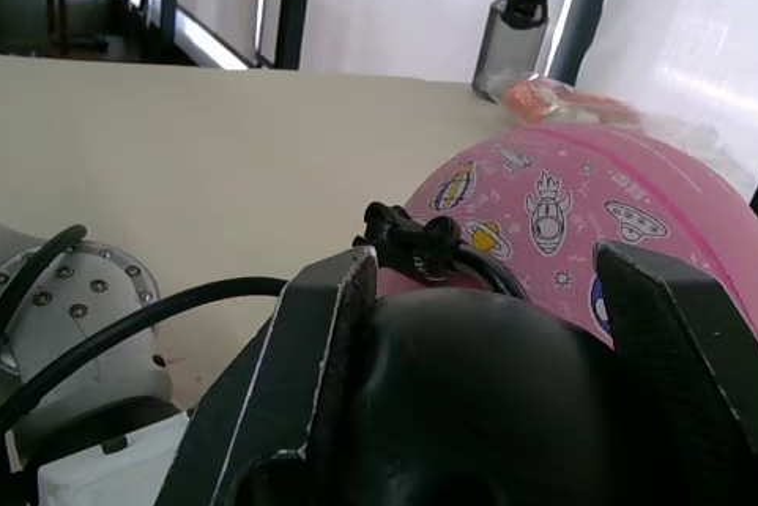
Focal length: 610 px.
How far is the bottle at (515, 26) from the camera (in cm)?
89.4
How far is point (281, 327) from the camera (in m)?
0.07
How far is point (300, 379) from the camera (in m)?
0.06
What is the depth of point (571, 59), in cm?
109.4
